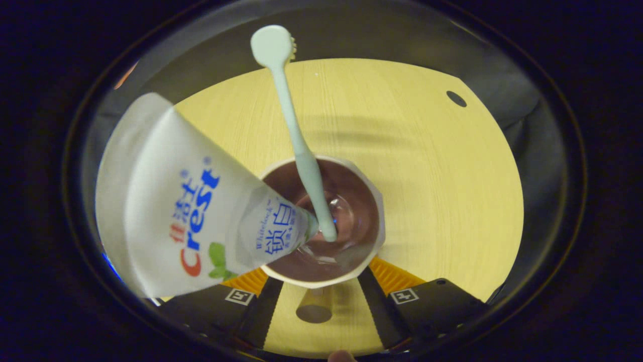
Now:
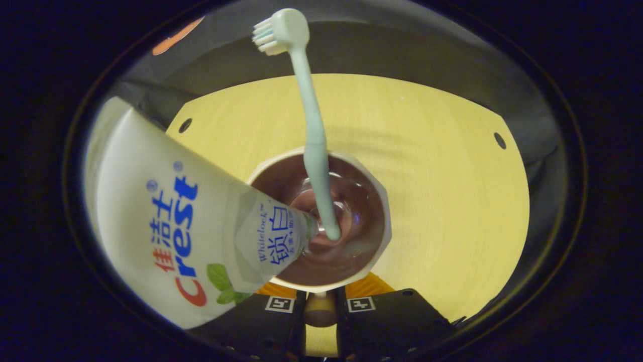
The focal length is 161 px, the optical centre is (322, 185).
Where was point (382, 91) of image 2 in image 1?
[298, 74]
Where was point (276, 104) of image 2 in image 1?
[203, 113]
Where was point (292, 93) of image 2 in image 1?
[215, 100]
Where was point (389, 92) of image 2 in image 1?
[306, 73]
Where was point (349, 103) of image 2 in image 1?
[260, 95]
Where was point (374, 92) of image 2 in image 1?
[289, 77]
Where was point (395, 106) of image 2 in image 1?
[310, 84]
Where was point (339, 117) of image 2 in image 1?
[248, 111]
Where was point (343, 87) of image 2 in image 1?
[259, 81]
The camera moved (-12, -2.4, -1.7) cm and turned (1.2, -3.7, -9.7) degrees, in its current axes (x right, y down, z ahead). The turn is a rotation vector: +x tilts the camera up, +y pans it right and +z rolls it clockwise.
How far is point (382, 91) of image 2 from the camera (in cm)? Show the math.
Match in image 1: (298, 74)
Lens distortion: too large to triangulate
Depth ≈ 27.9 cm
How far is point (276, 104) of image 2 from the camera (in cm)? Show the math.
Match in image 1: (203, 113)
Lens distortion: too large to triangulate
Depth ≈ 29.1 cm
